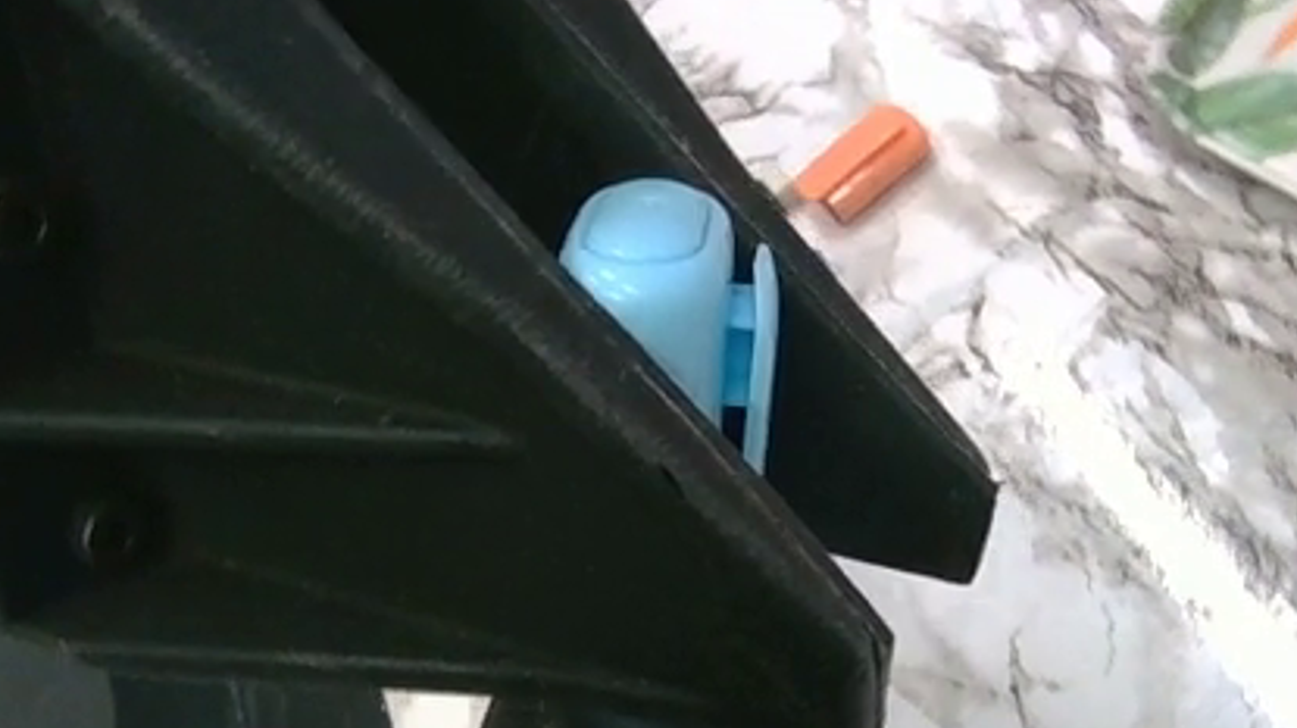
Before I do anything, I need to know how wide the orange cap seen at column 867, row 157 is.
2.6 cm
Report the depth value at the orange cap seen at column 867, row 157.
40.3 cm
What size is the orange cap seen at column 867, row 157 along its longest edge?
4.4 cm
